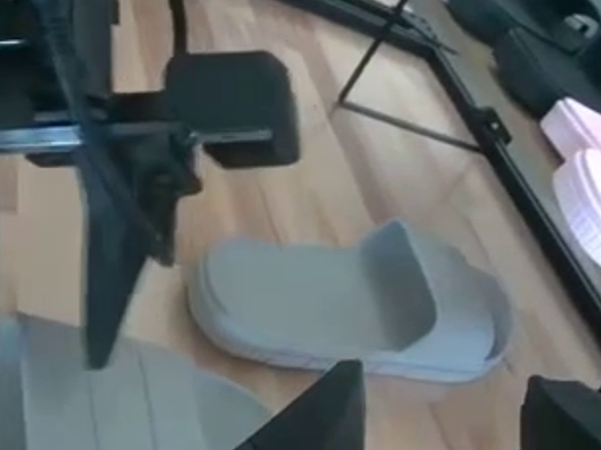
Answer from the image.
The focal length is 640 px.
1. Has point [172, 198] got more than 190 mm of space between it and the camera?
yes
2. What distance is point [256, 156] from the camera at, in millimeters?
256 mm
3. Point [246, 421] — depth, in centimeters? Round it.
33 cm
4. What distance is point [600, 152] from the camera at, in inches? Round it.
14 in
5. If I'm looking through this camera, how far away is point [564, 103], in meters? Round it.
0.41 m
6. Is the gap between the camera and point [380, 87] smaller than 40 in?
yes
